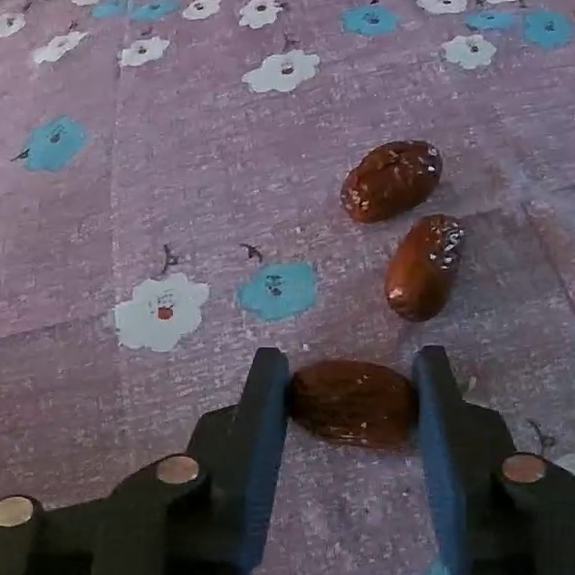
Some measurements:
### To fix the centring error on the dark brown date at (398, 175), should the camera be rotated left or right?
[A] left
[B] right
[B]

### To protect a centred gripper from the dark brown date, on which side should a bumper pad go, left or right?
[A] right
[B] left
[A]

